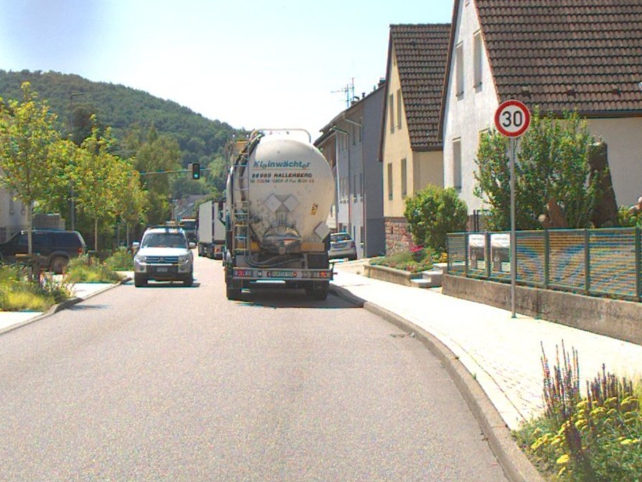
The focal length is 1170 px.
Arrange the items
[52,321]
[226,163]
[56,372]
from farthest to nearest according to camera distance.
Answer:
[226,163] > [52,321] > [56,372]

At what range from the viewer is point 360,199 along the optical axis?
6258 centimetres

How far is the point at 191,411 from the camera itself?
10.2 meters

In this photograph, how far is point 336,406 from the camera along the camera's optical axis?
10.7 metres

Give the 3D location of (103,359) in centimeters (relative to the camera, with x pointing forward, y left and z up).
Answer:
(1434, 269, -140)

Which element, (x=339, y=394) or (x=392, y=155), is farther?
(x=392, y=155)

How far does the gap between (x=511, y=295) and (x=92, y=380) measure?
35.5ft

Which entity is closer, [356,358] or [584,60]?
[356,358]

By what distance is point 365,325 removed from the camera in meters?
20.3

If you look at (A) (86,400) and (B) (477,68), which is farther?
(B) (477,68)

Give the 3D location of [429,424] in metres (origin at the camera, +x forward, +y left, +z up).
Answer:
(9.86, -0.91, -1.46)

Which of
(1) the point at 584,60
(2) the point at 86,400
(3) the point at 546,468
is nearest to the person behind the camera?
(3) the point at 546,468

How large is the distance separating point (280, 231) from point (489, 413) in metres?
16.7

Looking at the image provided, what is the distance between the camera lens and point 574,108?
3094 cm

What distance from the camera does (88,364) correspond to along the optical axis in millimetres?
13819

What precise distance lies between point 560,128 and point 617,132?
4.99ft

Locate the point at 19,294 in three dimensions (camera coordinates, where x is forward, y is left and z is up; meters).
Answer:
(23.67, 6.17, -1.04)

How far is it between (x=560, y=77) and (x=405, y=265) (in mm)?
6939

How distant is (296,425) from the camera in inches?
377

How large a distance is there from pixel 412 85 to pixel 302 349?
105 ft

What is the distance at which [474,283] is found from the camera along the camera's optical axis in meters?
24.2

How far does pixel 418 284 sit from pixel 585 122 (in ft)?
20.7

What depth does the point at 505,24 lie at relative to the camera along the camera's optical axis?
33.1 metres
